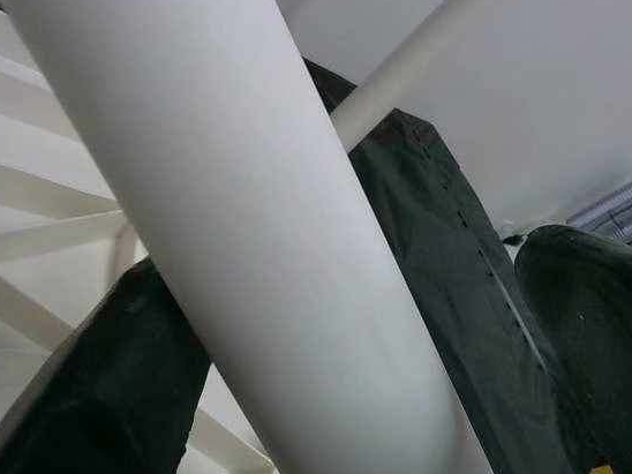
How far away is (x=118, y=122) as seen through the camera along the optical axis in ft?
0.20

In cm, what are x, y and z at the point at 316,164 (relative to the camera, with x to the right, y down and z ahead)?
(0.0, -1.0, 6.6)

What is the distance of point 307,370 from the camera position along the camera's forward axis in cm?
6.8

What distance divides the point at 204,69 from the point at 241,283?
1.12 inches

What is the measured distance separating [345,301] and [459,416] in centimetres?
3.3

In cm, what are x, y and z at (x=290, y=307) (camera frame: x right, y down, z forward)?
(-0.3, 1.0, 6.6)

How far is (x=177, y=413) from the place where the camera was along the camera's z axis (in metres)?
0.07

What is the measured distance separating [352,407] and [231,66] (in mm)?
50

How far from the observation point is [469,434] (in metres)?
0.08

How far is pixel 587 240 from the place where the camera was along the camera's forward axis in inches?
3.06

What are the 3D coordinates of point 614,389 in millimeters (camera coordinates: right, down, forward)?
(44, 22, 67)

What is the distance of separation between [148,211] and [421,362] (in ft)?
0.15

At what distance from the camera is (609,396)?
0.224ft

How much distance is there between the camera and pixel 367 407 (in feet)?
0.23

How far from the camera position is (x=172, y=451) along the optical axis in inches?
2.76

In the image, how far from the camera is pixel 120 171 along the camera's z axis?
0.213 feet

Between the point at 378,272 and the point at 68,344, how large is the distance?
0.147ft

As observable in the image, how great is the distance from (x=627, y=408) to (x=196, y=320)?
62 mm
